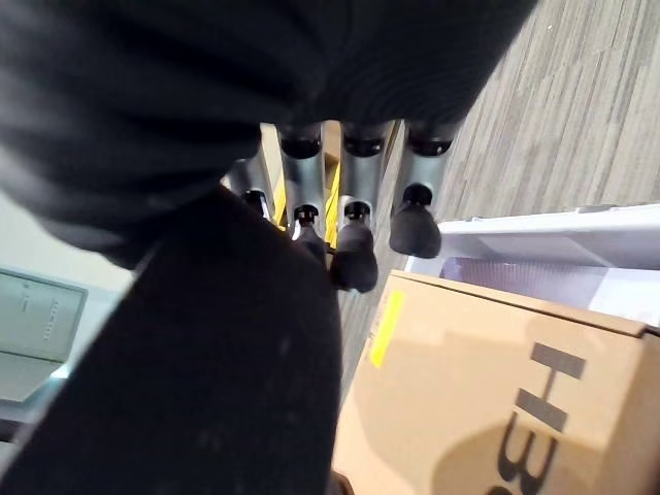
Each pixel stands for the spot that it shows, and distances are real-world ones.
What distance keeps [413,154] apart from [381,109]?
1.46 inches

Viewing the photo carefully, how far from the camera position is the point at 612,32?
2.709 feet

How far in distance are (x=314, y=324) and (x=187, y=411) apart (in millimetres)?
30

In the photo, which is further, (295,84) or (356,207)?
(356,207)

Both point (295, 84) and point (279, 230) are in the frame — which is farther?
point (279, 230)

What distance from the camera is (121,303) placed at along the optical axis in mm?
56

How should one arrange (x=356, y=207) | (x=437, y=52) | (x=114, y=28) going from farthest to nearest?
1. (x=356, y=207)
2. (x=437, y=52)
3. (x=114, y=28)

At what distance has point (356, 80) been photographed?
68mm

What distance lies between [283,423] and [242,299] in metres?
0.02

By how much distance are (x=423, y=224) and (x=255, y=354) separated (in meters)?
0.08

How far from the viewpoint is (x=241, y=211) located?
0.234 feet

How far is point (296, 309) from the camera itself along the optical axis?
0.227 feet

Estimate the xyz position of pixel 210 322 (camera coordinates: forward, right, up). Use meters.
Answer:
(0.058, -0.019, -0.011)

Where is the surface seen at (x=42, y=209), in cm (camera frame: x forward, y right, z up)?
(6.0, -5.1, 1.0)

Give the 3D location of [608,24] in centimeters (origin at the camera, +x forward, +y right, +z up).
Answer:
(83.8, 78.1, 63.7)

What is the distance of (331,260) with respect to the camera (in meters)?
0.11

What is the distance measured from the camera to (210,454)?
51 mm

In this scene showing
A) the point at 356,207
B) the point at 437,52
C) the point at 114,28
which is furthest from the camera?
the point at 356,207

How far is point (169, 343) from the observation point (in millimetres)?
53

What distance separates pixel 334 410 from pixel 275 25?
0.07 meters

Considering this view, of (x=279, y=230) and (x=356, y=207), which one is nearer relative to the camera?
(x=279, y=230)

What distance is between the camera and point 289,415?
6.1cm
